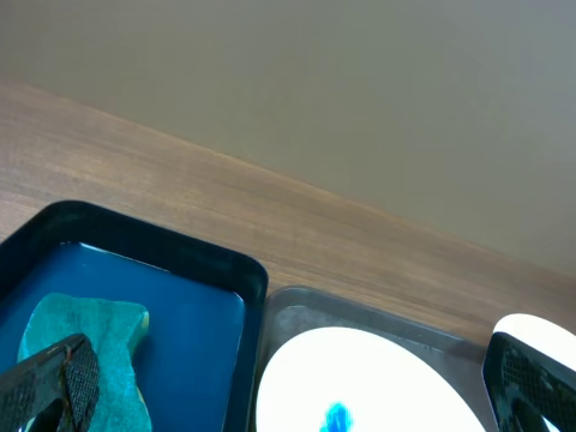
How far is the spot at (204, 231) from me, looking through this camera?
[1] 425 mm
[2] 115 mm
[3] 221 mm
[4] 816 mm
1
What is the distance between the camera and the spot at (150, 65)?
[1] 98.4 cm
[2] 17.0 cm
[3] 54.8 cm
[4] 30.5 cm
3
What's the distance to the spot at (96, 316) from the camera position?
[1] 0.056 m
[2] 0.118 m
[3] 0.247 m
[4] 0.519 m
3
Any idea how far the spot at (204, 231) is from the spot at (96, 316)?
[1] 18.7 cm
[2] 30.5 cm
1
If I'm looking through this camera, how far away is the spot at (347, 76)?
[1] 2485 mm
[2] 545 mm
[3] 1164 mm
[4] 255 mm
2
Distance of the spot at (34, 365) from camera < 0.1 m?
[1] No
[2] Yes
2
